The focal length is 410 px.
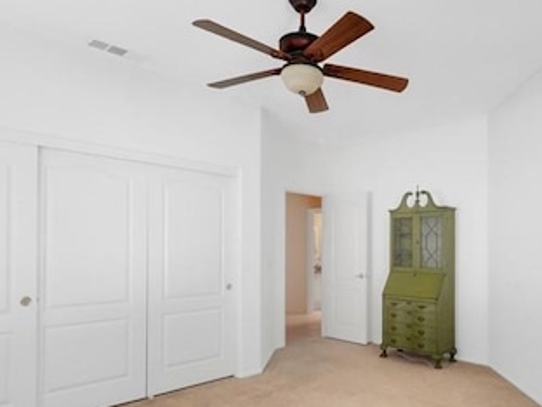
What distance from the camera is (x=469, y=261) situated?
428 centimetres

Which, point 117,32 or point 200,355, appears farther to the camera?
point 200,355

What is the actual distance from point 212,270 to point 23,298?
1431mm

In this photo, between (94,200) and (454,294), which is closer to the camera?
(94,200)

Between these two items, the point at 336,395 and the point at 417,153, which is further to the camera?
the point at 417,153

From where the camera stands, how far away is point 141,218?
3804mm

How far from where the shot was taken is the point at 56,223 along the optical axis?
3.46m

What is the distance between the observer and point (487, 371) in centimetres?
377

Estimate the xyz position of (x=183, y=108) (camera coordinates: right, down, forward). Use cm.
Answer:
(-69, -79, 403)

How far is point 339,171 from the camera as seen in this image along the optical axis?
5940 mm

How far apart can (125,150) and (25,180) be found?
710 millimetres

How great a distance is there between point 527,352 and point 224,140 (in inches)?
135

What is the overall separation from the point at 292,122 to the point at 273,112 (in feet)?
1.22

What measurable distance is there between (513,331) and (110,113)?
396 cm

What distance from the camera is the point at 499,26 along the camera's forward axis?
2682 millimetres

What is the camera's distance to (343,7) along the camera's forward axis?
2654 mm

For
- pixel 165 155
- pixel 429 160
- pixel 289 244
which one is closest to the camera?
pixel 165 155

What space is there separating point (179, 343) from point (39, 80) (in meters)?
2.26

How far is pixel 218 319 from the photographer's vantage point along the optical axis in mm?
4085

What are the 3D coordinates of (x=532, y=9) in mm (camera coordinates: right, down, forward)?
(1657, -1216, 2459)

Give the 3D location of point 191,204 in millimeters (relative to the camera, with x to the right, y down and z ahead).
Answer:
(-649, 47, 4054)

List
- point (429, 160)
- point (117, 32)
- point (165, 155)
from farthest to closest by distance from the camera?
point (429, 160) → point (165, 155) → point (117, 32)

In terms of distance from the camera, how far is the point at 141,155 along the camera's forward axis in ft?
12.4
